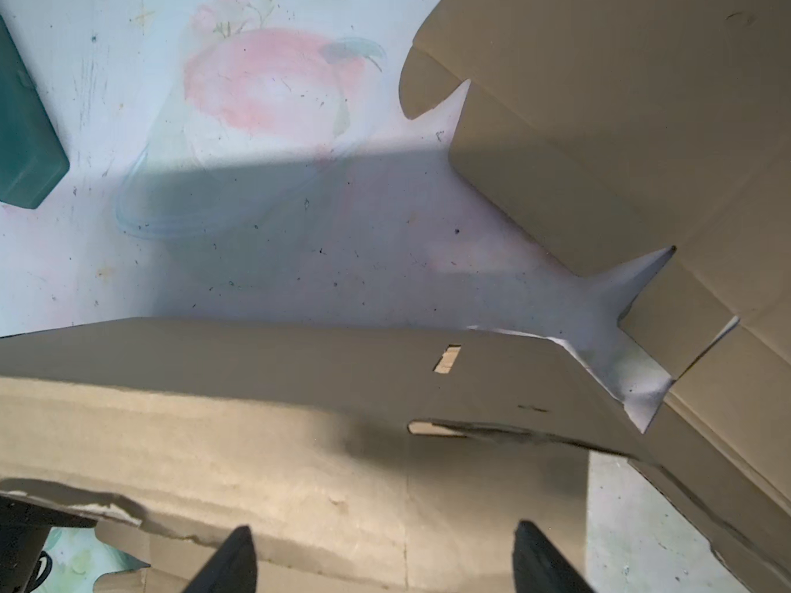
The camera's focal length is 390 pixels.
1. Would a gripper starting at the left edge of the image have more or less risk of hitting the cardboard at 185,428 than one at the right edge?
More
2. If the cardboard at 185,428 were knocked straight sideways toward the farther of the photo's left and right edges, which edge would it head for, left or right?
Right
